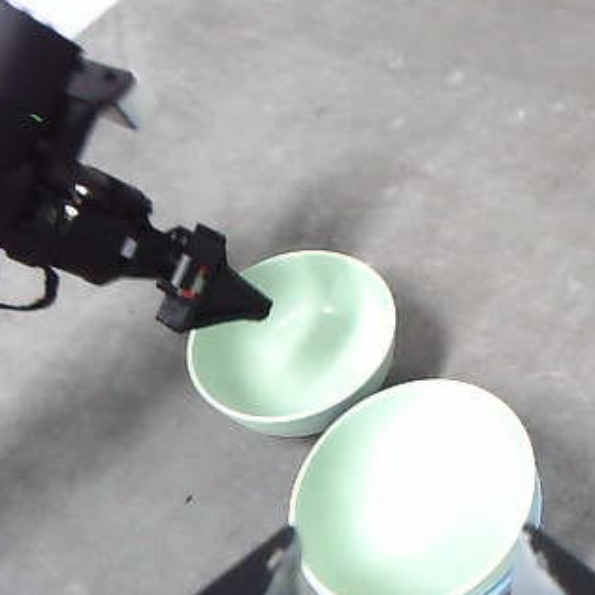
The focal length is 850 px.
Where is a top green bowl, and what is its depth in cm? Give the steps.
Pixel: (285, 375)
Opposite edges: (235, 419), (366, 263)
Apparent size = sqrt((366 - 235)^2 + (419 - 263)^2) = 204 px
True size ≈ 13.1 cm
Distance = focal length * true size / apparent size = 850 * 13.1 / 204 = 54.6 cm
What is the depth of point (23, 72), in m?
0.393
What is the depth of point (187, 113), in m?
0.775
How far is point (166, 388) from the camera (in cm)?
59.8
